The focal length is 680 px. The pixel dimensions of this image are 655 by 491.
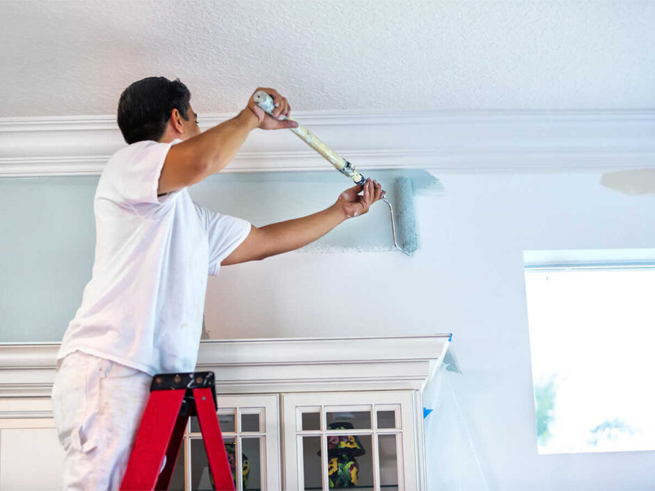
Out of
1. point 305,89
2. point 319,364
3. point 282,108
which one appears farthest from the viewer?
point 305,89

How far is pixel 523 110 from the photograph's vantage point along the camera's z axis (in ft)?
7.36

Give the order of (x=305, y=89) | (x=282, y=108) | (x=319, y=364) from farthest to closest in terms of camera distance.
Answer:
(x=305, y=89)
(x=319, y=364)
(x=282, y=108)

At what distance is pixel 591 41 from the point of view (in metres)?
1.83

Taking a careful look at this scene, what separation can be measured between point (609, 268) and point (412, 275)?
0.73m

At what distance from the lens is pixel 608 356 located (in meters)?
2.35

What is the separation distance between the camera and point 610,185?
7.56 feet

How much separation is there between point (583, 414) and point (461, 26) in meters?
1.38

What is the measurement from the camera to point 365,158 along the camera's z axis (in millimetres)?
2280

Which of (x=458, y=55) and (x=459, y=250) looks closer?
(x=458, y=55)

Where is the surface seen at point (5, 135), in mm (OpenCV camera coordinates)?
(-1056, -360, 2225)

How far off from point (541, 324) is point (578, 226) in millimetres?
362

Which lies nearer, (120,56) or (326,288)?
(120,56)

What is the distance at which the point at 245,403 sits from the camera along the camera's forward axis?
172 centimetres

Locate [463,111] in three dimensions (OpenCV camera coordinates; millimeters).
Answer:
(445, -440, 2235)

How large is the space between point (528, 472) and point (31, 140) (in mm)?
1895

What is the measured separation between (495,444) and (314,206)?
36.9 inches

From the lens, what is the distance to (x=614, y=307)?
7.84 ft

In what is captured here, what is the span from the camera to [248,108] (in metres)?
1.40

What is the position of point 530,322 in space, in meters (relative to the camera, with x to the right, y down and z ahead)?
(0.70, 0.27, 2.36)

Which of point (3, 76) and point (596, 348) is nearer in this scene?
point (3, 76)

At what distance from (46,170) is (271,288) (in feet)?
2.82

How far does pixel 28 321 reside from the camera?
2148 millimetres
